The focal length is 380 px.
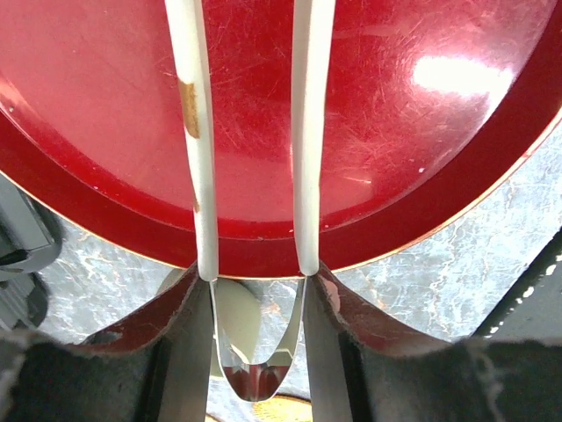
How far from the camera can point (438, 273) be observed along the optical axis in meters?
0.228

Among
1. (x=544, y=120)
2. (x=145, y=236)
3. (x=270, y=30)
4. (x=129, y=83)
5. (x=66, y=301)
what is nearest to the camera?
(x=544, y=120)

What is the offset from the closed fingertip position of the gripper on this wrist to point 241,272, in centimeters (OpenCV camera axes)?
(-1.5, 1.8, 7.9)

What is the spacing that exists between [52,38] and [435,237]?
22.2cm

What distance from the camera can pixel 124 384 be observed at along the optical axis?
0.049m

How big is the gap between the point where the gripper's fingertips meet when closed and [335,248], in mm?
72

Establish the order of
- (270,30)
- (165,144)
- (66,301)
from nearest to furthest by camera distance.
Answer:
(270,30) → (165,144) → (66,301)

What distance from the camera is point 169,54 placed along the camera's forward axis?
17.2 cm

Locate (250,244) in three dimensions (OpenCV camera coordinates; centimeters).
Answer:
(-1.9, 2.1, 23.6)

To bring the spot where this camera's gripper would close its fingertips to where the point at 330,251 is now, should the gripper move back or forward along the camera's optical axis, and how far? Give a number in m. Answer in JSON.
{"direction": "forward", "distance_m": 0.061}

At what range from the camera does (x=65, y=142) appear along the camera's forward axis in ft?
0.732

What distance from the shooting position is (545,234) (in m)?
0.194

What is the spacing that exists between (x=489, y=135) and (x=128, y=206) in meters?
0.207

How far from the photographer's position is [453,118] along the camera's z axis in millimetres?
162

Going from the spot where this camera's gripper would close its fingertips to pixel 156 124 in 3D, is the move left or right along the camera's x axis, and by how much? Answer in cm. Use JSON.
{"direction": "left", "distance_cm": 5.7}

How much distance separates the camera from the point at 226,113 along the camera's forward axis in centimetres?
18.5

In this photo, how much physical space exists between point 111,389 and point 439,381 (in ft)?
0.131

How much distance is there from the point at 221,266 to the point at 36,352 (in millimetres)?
201

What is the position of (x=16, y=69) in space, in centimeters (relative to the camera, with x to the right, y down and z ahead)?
(-14.2, -7.6, 19.5)

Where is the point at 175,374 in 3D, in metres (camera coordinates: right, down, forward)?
(-0.020, 0.030, 0.069)

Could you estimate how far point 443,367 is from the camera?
3.9 cm

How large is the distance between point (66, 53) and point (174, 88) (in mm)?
58

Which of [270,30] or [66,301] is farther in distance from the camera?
[66,301]

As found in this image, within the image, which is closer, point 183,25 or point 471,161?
point 183,25

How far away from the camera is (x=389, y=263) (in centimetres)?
23.2

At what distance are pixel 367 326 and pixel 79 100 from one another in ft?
0.639

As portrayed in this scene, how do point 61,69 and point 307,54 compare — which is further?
point 61,69
